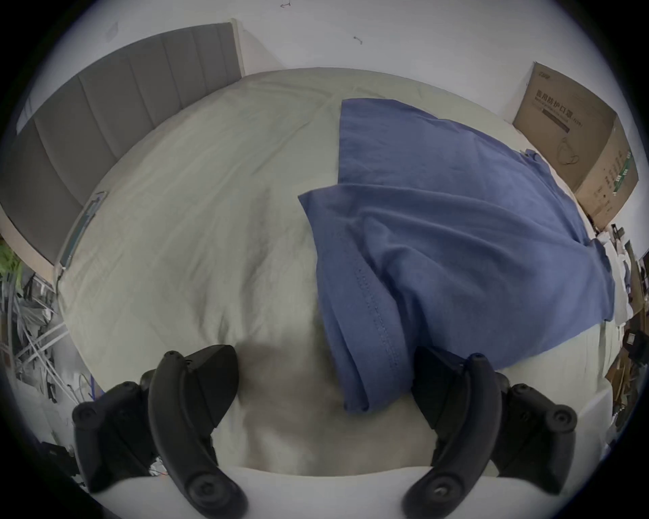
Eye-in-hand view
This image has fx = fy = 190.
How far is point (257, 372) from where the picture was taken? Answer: About 8.5 centimeters.
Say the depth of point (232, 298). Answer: 10.4 centimeters from the camera.
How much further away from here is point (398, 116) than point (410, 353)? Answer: Point (398, 116) is 13.5 centimeters farther back.
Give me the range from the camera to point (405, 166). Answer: It's 15.8 centimeters away.
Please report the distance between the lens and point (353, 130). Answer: About 19.5 centimeters.
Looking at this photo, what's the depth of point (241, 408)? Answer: About 7.5 centimeters from the camera.
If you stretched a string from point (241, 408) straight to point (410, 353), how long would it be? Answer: 9.4 centimeters
